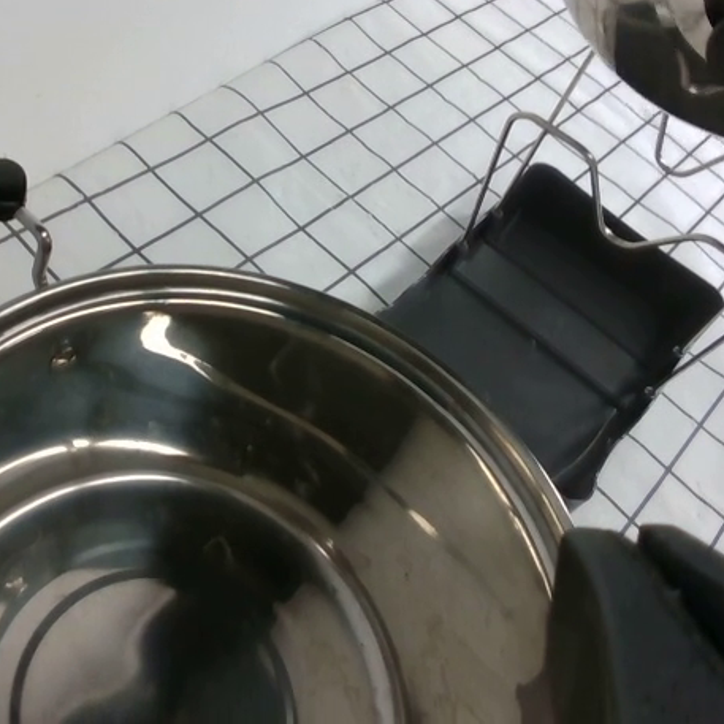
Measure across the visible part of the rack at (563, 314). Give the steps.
Actual size ≈ 16.7 cm
Opposite edges: (481, 180), (677, 375)
Apparent size = √((677 − 481)² + (375 − 180)²) = 276 px
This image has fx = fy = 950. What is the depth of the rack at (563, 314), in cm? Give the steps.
Depth = focal length × actual size ÷ apparent size = 950 × 16.7 ÷ 276 = 57.5 cm
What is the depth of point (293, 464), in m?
0.38
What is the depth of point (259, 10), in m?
0.57
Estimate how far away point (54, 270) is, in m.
0.48
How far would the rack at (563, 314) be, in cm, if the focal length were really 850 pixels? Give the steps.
Depth = focal length × actual size ÷ apparent size = 850 × 16.7 ÷ 276 = 51.4 cm
